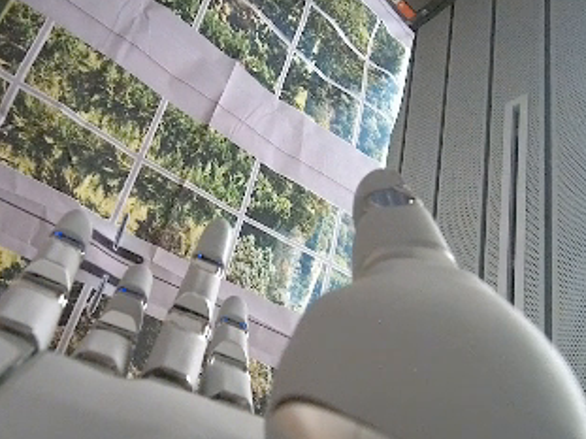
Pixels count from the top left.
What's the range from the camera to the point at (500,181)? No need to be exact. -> Approximately 1.7 m
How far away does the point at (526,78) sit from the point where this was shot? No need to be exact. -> Approximately 1.8 m
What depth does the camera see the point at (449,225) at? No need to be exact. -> Approximately 1.8 m
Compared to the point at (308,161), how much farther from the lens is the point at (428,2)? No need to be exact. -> Approximately 1.5 m
